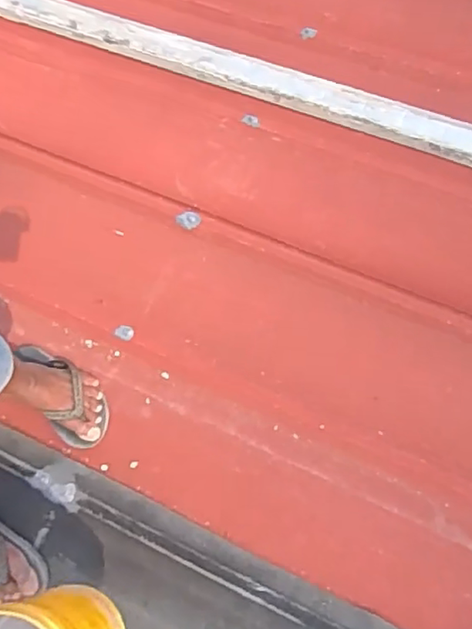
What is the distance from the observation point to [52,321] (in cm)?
118.1

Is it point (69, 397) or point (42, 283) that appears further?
point (42, 283)

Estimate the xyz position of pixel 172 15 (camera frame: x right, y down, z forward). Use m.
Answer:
(-0.148, -0.725, 1.360)

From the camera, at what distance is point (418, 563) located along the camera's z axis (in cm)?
92.5

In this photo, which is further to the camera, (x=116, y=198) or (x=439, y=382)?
(x=116, y=198)

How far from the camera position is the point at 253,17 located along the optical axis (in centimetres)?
129.9

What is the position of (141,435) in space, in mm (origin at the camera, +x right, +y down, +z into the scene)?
(-162, 213, 1090)

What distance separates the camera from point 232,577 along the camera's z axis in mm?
957

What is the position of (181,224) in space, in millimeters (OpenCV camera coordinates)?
(-103, -185, 1172)

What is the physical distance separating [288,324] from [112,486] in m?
0.415

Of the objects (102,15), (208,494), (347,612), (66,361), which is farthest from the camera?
(102,15)

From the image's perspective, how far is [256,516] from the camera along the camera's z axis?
3.282 feet

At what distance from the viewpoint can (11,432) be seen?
111.8 centimetres

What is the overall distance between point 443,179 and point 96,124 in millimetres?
778

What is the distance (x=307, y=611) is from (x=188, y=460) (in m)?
0.310

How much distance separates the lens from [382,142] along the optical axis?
1.134 metres

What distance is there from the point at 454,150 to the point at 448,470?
2.034 feet

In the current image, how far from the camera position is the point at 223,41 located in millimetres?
1324

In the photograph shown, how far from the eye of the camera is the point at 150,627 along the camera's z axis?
3.224 ft

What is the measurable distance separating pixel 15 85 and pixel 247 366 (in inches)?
34.26

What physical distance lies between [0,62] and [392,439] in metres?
1.215

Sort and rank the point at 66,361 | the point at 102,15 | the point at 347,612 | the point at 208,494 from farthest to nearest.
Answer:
the point at 102,15, the point at 66,361, the point at 208,494, the point at 347,612

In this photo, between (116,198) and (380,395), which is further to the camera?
(116,198)
